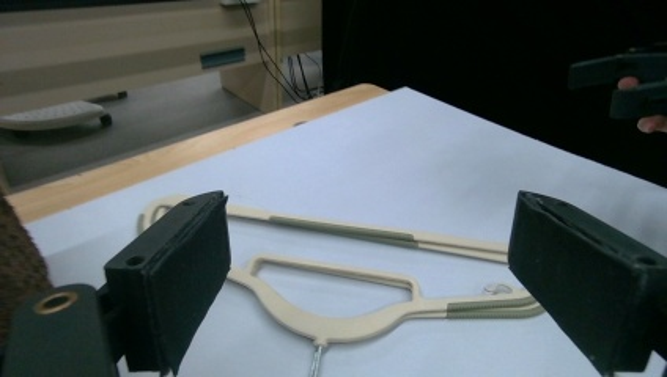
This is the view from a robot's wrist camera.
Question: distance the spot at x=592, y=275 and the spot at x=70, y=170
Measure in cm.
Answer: The distance of the spot at x=592, y=275 from the spot at x=70, y=170 is about 173.2 cm.

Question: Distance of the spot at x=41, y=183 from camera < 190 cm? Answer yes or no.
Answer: Yes.

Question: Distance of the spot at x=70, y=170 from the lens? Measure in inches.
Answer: In this image, the depth of the spot at x=70, y=170 is roughly 54.3 in.

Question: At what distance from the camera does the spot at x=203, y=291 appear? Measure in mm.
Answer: From the lens, the spot at x=203, y=291 is about 83 mm away.

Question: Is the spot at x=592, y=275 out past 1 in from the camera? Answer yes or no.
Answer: Yes.

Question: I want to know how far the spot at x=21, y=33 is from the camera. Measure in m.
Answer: The spot at x=21, y=33 sits 1.033 m from the camera.

